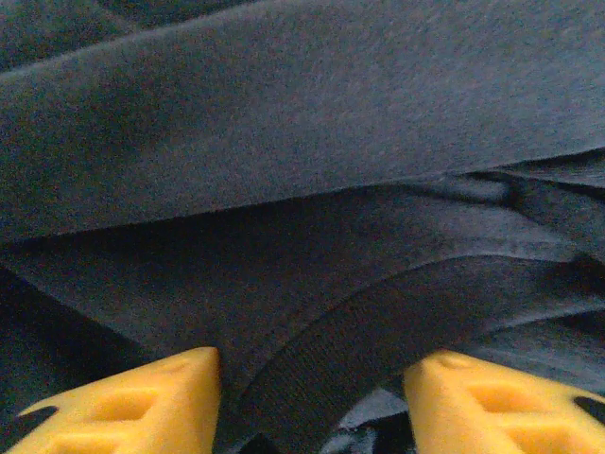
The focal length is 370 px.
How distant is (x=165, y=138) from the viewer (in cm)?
7.9

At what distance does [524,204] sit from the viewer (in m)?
0.096

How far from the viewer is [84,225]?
8.6 centimetres

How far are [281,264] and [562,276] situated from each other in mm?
68

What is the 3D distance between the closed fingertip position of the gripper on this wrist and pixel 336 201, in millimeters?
42

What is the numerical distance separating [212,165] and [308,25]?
3.5 centimetres

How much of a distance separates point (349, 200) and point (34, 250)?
88mm

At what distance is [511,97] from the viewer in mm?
76

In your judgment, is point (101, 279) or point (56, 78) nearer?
point (56, 78)

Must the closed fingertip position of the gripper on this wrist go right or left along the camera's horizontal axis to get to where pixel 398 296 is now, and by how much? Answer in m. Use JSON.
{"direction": "right", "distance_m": 0.020}

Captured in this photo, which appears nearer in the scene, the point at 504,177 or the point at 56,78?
the point at 56,78

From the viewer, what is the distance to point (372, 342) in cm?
8.1

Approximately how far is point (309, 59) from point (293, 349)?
61mm

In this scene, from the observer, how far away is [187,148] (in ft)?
0.263

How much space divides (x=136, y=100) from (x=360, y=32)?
0.154ft

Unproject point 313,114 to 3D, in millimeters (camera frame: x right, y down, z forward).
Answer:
(2, -24, 78)

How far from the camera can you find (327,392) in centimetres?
8.0

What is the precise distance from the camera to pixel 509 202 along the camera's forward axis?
0.097 metres

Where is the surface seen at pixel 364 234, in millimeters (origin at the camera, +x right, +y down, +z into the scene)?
(15, 2, 93)

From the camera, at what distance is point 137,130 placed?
78mm

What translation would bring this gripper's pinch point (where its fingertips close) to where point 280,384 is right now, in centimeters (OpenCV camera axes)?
(-0.7, 0.0, -1.2)

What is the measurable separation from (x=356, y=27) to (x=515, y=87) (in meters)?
0.035

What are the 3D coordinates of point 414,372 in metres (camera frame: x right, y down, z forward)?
(0.025, 0.033, 0.084)
